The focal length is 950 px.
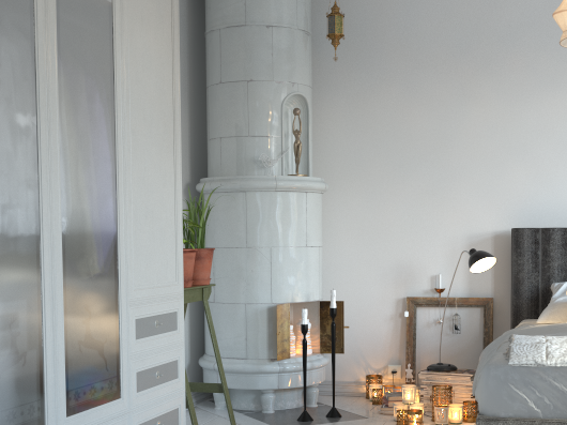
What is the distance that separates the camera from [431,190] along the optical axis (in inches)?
228

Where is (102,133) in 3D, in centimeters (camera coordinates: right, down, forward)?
(-73, -31, 390)

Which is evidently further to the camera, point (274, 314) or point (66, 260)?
point (274, 314)

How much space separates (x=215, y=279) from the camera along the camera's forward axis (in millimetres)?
5445

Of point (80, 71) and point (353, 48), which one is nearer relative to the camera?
point (80, 71)

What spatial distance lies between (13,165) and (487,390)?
192cm

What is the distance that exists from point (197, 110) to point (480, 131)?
5.64 ft

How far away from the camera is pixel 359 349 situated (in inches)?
233

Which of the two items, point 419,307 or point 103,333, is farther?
point 419,307

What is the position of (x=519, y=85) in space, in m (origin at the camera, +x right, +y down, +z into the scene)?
(1.40, -0.75, 5.65)

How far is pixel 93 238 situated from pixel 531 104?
10.1ft

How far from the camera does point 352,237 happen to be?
5.94 metres

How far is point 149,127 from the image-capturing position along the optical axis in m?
3.53

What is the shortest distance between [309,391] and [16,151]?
263cm

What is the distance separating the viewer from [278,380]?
5.30 metres

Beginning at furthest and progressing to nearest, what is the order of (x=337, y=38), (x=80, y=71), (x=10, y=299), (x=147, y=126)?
(x=337, y=38) → (x=80, y=71) → (x=147, y=126) → (x=10, y=299)

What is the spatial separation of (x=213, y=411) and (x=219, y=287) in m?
0.71

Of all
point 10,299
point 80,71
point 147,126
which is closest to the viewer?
point 10,299

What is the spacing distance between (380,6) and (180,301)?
2881 millimetres

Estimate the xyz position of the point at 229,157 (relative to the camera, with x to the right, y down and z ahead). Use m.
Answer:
(-0.30, -0.30, 5.44)

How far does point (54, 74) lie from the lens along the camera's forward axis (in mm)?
2919

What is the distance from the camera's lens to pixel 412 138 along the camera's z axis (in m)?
5.84

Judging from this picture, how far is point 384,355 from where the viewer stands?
5860mm
